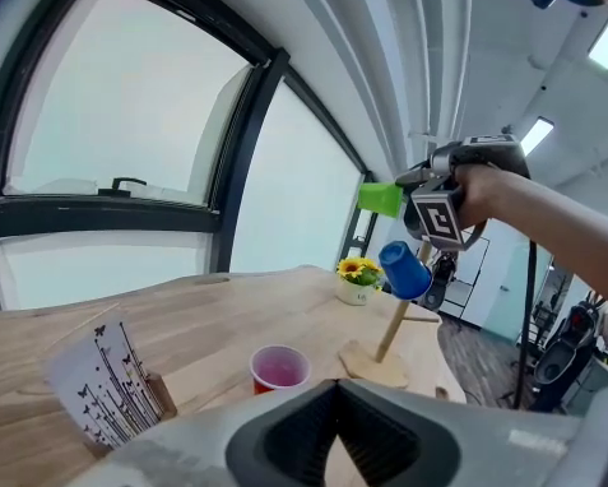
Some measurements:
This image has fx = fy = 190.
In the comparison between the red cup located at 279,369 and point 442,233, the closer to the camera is point 442,233.
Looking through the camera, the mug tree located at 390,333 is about 319 mm away.
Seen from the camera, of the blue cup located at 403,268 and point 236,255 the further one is point 236,255.
